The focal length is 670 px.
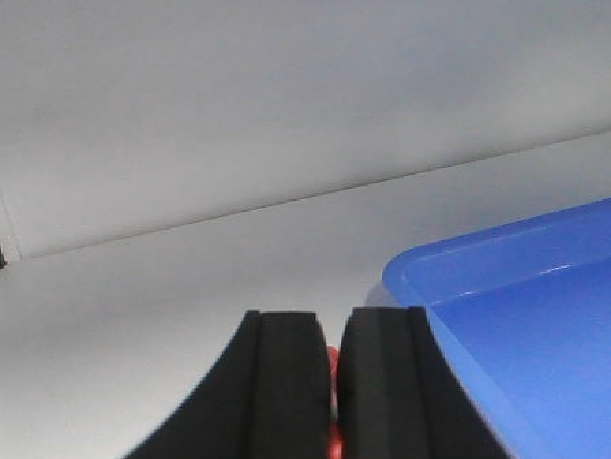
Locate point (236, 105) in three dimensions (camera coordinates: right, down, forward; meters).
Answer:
(-0.055, -0.100, 0.540)

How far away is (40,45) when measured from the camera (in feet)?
1.59

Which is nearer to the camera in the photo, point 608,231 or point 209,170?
point 608,231

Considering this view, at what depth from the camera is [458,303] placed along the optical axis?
1.314 ft

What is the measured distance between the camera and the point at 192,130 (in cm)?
53.9

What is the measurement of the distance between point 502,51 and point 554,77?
0.06m

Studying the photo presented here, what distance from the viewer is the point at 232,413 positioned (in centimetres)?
8.6

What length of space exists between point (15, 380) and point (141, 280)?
11.1 cm

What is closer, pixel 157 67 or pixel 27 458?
pixel 27 458

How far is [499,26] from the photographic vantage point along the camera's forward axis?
22.44 inches

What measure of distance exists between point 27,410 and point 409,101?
375mm

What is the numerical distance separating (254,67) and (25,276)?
23.4cm

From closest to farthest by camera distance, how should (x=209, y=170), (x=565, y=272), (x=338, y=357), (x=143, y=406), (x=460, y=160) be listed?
(x=338, y=357), (x=143, y=406), (x=565, y=272), (x=209, y=170), (x=460, y=160)

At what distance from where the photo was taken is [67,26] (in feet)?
1.58

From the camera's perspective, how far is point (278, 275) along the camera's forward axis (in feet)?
1.54

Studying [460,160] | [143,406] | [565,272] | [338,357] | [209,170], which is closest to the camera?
[338,357]

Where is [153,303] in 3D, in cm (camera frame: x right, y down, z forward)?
(-10.1, 4.9, 46.0)

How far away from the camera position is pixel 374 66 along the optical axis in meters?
0.56

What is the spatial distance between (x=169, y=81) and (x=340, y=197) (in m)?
0.17

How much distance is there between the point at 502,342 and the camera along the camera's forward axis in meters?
0.36

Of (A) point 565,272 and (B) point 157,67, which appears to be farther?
(B) point 157,67

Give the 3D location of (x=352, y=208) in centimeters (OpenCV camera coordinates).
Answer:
(3.9, -1.7, 55.1)

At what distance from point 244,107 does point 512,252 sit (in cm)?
24.7
